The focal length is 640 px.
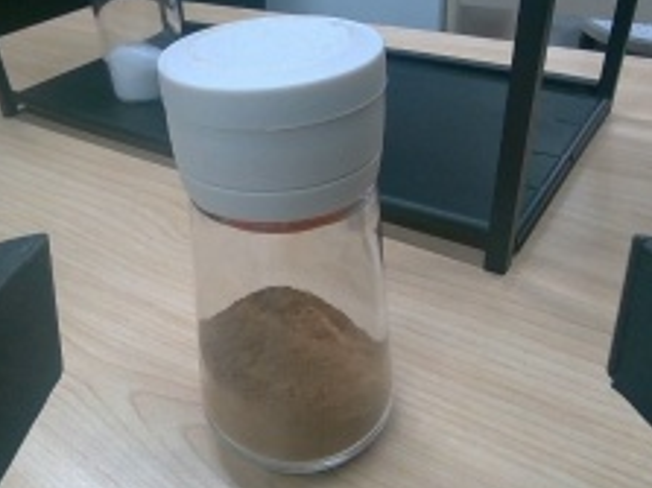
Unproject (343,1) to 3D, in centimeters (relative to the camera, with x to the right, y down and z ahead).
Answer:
(5.4, -77.0, 199.9)

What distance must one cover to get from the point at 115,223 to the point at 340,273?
233 millimetres

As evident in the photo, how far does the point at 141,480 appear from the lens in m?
0.23

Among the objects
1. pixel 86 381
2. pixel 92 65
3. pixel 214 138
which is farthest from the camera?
pixel 92 65

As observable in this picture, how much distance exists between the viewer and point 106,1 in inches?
17.67

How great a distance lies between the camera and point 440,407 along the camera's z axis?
0.26 meters

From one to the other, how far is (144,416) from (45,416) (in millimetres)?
42

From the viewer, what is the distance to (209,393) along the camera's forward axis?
230mm

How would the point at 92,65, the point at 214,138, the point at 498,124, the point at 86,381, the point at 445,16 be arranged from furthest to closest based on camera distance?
the point at 445,16
the point at 92,65
the point at 498,124
the point at 86,381
the point at 214,138

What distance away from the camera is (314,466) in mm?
225

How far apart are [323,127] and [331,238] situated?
0.04 m

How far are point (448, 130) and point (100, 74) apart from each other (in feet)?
1.05

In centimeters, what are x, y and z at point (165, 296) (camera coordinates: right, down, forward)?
(-8.3, 2.7, 32.3)

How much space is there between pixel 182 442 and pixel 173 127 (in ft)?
0.45

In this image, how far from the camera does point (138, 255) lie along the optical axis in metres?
0.35

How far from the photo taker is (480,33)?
195.5 cm

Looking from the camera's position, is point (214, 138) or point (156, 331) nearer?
point (214, 138)

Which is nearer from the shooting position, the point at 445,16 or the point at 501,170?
the point at 501,170

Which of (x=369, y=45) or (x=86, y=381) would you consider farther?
(x=86, y=381)

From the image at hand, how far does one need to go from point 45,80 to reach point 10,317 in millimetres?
600

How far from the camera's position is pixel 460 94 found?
48.3 centimetres

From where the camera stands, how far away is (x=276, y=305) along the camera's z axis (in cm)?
19.2

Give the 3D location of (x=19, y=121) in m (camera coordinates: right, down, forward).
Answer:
(-0.261, -0.104, 0.517)
